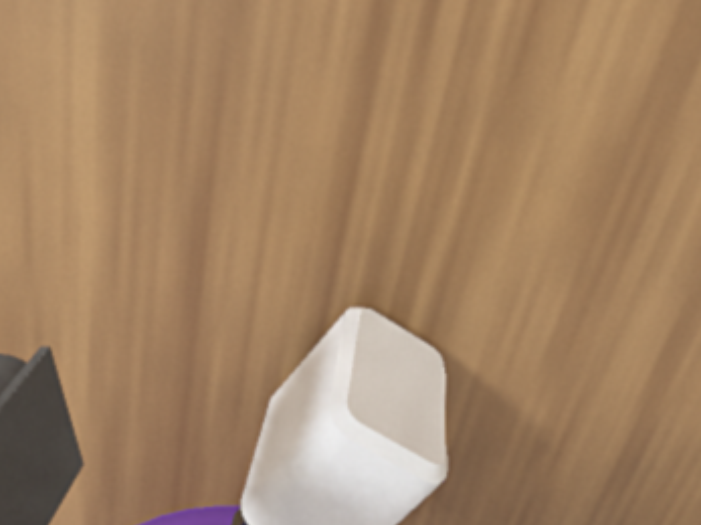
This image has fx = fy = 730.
fingers to the point at [403, 206] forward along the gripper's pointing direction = 5 cm
EE-frame vertical error the charger = down by 2 cm
